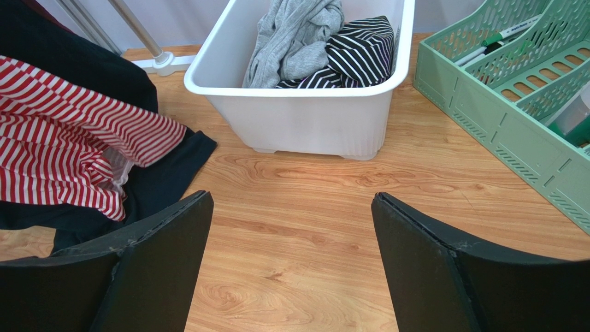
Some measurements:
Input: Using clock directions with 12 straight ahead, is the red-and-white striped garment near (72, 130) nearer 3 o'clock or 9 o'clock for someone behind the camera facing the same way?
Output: 9 o'clock
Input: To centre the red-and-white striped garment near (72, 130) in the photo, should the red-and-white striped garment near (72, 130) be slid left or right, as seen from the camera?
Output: right
